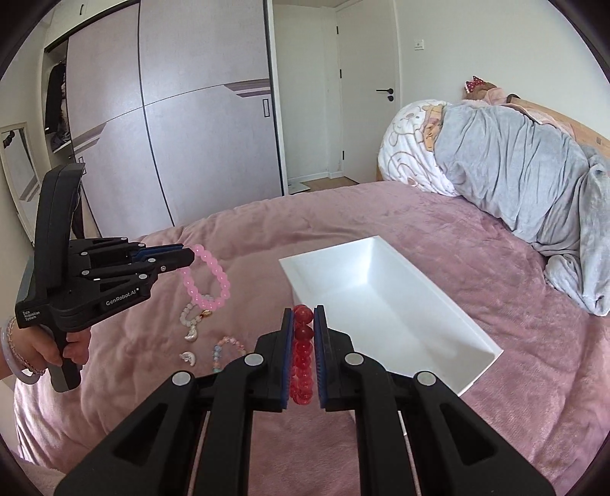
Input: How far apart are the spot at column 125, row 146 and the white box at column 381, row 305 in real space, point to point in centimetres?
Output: roughly 176.8 cm
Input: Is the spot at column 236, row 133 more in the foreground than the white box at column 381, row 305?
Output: nope
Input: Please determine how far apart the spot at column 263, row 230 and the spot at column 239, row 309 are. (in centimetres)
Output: roughly 22.8 cm
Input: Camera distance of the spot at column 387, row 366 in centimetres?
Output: roughly 29.5 cm
